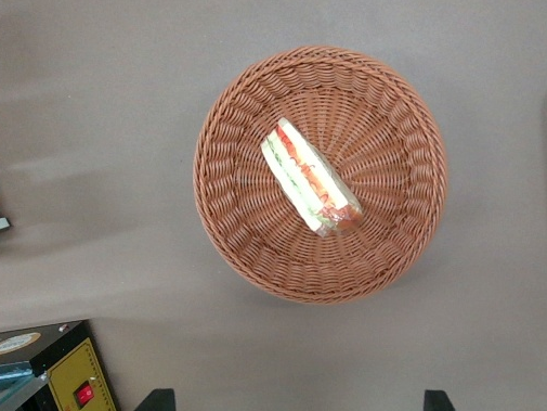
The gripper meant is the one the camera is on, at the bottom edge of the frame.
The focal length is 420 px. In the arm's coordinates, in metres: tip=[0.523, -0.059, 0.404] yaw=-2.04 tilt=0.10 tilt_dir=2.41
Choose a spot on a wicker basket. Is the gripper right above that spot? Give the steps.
Wicker basket: at (354, 108)
Going straight down, the gripper lands at: (330, 222)
Offset right in the image ≈ 0.031 m
Offset up in the image ≈ 0.140 m
Image right, in the arm's axes = (cos(yaw), sin(yaw)) = (cos(-2.04), sin(-2.04)) = (-0.452, -0.892)
Image up, in the arm's axes = (-sin(yaw), cos(yaw)) = (0.892, -0.452)
Move = offset right × image right + offset up × image up = 0.031 × (-0.452, -0.892) + 0.140 × (0.892, -0.452) = (0.111, -0.091) m
New position = tip + move = (0.523, -0.059) + (0.111, -0.091) = (0.634, -0.150) m
Distance to move = √(0.111² + (-0.091)²) = 0.144 m
Lined up (within 0.02 m)? 0.144 ≥ 0.02, so no
